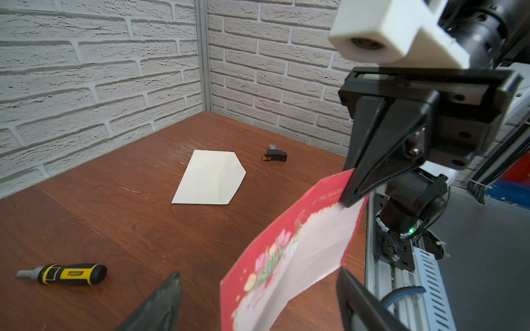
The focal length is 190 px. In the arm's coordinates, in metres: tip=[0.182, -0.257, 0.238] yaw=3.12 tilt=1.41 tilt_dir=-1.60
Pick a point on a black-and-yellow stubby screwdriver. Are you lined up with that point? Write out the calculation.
Black-and-yellow stubby screwdriver: pixel (81, 274)
Going straight down, the gripper lands at: (258, 280)
Offset right in the picture ≈ -0.245 m
Offset up in the picture ≈ 0.095 m
Picture right, in the arm's axes = (cos(yaw), sin(yaw)) = (cos(3.12), sin(3.12)) = (-1.000, 0.022)
Picture up, in the arm's axes = (-sin(yaw), cos(yaw)) = (-0.022, -1.000)
Move = offset right · picture right + offset up · picture up = -0.245 · (-1.000, 0.022) + 0.095 · (-0.022, -1.000) = (0.243, -0.100) m
New position = tip + move = (0.182, -0.257) + (0.243, -0.100) = (0.425, -0.357) m
Distance to move = √(0.243² + (-0.100)²) = 0.263 m
Lined up (within 0.02 m)? 0.263 ≥ 0.02, so no
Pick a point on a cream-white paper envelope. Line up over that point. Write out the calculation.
Cream-white paper envelope: pixel (214, 174)
Going straight down, the gripper lands at: (258, 280)
Offset right in the picture ≈ -0.106 m
Offset up in the picture ≈ 0.367 m
Picture right, in the arm's axes = (cos(yaw), sin(yaw)) = (cos(3.12), sin(3.12)) = (-1.000, 0.022)
Picture up, in the arm's axes = (-sin(yaw), cos(yaw)) = (-0.022, -1.000)
Move = offset right · picture right + offset up · picture up = -0.106 · (-1.000, 0.022) + 0.367 · (-0.022, -1.000) = (0.098, -0.369) m
New position = tip + move = (0.182, -0.257) + (0.098, -0.369) = (0.280, -0.626) m
Distance to move = √(0.098² + (-0.369)²) = 0.382 m
Lined up already (within 0.02 m)? 0.382 ≥ 0.02, so no
